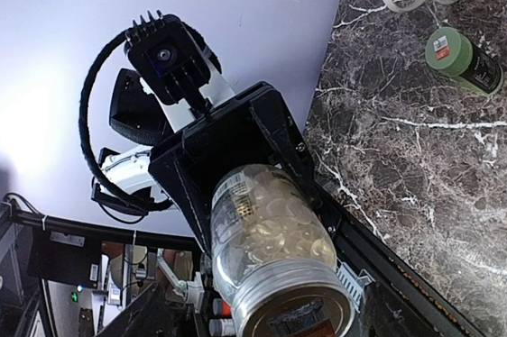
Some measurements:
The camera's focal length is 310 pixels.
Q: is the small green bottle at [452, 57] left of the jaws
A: No
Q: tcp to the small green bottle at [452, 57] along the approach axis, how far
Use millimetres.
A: 214 millimetres
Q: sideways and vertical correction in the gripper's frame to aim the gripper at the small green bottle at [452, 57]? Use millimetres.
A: Right by 188 millimetres; up by 52 millimetres
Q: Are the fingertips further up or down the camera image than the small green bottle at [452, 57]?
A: Down
